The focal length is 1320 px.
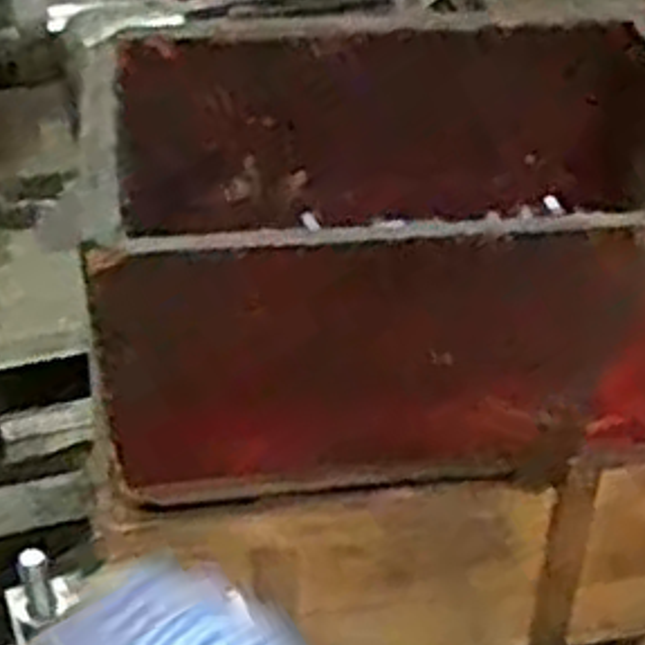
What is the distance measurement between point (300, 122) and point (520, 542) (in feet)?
0.988

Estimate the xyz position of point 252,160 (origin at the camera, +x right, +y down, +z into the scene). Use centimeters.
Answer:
(-4.4, -10.2, 85.9)

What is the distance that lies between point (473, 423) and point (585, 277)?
3.85 inches

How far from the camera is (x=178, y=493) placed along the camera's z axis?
26.83 inches

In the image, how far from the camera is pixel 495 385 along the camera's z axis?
0.671 m

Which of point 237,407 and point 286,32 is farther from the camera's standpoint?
point 286,32

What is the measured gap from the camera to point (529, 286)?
64.7cm

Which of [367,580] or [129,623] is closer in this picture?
[129,623]

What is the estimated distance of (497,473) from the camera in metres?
0.719

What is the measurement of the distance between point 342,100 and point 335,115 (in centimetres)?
1.1

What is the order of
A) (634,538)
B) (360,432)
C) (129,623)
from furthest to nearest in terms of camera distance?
(634,538), (360,432), (129,623)

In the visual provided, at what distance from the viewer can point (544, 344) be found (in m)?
0.667

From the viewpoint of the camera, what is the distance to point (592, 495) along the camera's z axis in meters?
0.731

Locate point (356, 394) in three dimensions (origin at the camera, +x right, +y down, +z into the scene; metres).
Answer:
(0.017, 0.036, 0.666)

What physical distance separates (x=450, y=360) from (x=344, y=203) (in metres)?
0.253

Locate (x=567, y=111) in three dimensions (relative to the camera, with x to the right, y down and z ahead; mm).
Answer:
(154, -132, 847)

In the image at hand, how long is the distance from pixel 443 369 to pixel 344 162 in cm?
25.3

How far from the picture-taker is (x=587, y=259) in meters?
0.648

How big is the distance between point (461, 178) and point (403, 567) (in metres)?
0.268

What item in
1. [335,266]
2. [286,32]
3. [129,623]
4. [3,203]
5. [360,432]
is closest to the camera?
[129,623]

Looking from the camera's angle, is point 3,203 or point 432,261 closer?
point 432,261

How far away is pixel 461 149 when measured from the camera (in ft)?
2.856

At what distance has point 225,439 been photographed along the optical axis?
0.670 m
